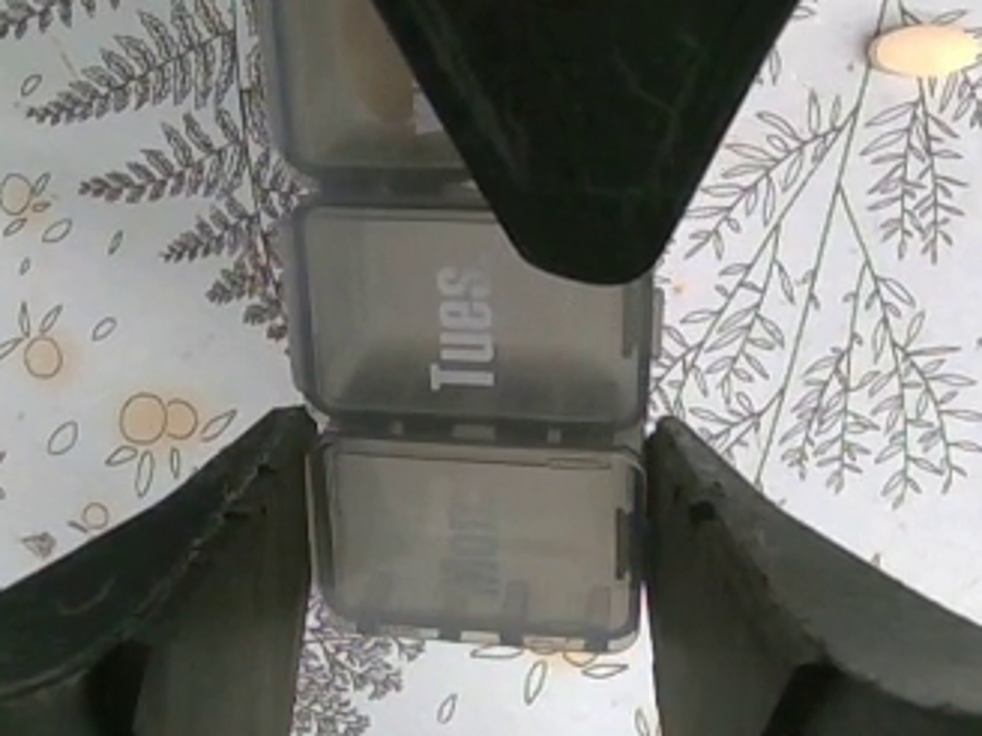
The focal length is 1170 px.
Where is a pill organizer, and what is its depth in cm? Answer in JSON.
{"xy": [474, 381], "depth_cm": 12.7}
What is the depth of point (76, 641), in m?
0.07
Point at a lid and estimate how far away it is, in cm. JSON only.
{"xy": [441, 540], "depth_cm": 13.5}
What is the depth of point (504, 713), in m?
0.25
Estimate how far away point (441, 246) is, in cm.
12.1
